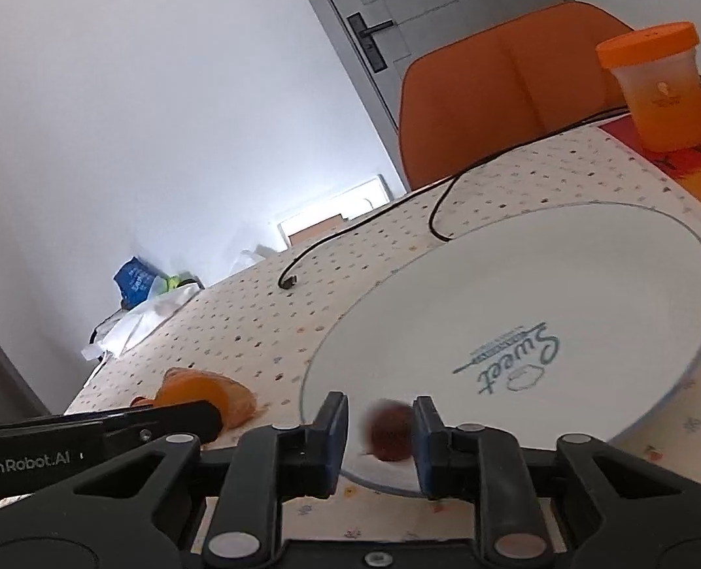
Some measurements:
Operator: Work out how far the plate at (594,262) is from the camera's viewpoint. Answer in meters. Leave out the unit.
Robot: 0.243
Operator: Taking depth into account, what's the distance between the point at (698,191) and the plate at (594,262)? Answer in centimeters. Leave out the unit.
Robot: 13.7
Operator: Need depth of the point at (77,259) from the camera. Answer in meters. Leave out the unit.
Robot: 2.149
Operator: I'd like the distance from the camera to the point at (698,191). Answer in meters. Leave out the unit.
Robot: 0.284
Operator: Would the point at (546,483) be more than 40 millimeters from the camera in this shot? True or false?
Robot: True.
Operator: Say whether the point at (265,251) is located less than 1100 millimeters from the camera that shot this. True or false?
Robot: False.
